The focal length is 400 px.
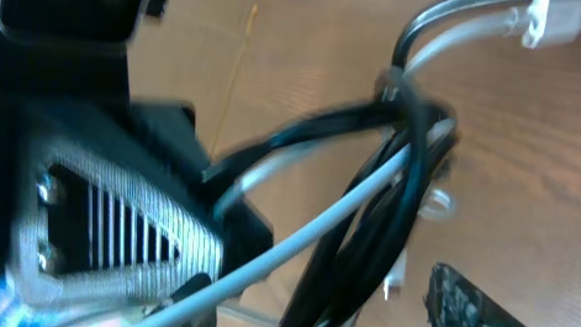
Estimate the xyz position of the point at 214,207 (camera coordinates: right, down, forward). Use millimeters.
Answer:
(-21, 12, 111)

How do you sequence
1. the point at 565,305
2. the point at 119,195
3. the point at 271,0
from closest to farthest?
1. the point at 119,195
2. the point at 565,305
3. the point at 271,0

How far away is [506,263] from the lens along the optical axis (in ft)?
0.94

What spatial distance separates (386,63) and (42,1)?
39.2 cm

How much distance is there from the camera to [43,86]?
14.0 cm

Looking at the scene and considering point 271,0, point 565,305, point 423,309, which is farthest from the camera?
point 271,0

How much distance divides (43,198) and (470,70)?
34.5cm

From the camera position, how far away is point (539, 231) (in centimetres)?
27.1

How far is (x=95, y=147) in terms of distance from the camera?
0.366 feet

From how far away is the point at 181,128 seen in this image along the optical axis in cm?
14.2

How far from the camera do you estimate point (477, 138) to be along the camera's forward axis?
33.1 centimetres

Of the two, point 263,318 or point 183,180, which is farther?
point 263,318

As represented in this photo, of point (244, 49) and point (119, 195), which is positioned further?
point (244, 49)

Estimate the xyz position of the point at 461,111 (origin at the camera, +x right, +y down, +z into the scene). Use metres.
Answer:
(0.156, -0.047, 0.353)

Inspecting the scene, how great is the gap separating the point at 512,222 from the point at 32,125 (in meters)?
0.30

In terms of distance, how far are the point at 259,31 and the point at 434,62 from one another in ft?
1.78

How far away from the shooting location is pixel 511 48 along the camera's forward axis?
32.1 cm

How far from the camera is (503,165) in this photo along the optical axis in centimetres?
30.5

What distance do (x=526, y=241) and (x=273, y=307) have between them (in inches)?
14.92

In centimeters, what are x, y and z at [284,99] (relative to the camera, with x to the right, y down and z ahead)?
(-0.9, -10.9, 68.3)

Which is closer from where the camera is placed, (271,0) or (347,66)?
(347,66)

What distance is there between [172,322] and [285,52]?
27.06 inches

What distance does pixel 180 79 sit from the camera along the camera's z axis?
89.1 cm
